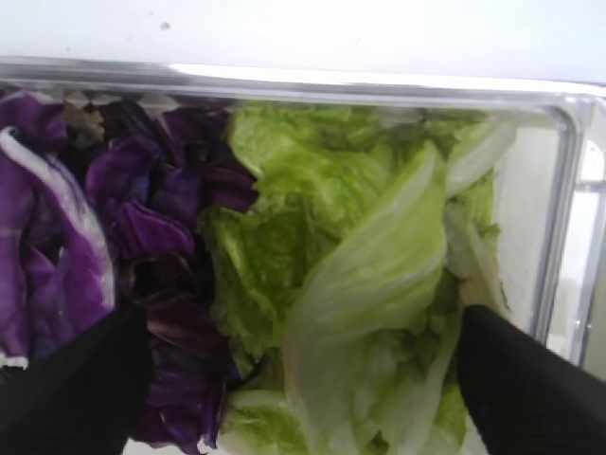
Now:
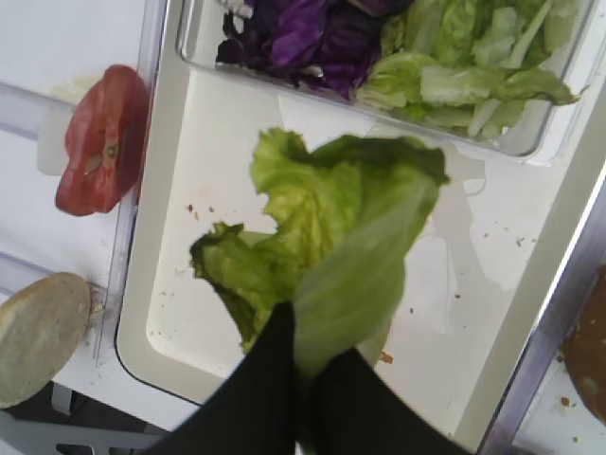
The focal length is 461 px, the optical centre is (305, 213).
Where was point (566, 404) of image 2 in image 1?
out of view
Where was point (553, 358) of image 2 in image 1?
out of view
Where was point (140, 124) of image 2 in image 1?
out of view
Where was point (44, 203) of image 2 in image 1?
out of view
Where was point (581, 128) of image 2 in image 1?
hidden
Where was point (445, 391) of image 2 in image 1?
out of view
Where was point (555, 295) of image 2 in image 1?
out of view
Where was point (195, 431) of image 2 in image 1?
on the gripper
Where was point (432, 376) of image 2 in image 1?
out of view
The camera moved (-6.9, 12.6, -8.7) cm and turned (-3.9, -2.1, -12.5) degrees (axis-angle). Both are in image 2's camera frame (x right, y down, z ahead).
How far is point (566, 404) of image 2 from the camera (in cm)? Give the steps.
Match in image 1: out of view, so can't triangulate
Estimated depth ≈ 29.0 cm
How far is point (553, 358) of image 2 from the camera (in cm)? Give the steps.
Match in image 1: out of view, so can't triangulate
Estimated depth ≈ 28.5 cm
